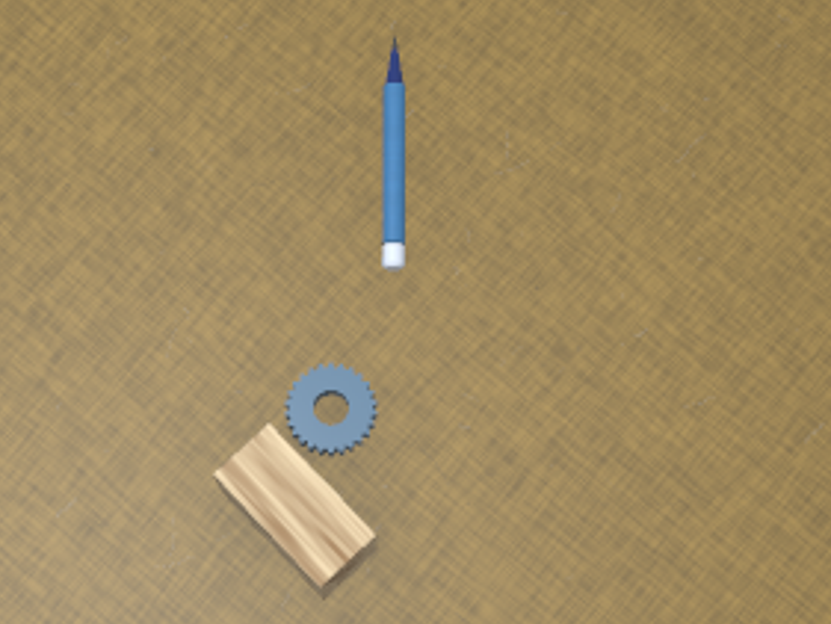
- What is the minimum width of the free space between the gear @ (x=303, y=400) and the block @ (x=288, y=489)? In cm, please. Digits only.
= 0.6
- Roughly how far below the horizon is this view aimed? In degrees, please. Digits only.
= 74
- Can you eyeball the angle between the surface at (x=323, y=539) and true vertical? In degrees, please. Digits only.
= 90
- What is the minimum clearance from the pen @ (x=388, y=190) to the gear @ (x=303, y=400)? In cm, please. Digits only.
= 4.1
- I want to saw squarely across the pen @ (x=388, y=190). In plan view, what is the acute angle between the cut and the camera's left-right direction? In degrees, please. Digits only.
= 1
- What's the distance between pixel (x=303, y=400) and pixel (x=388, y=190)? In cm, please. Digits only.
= 8.8
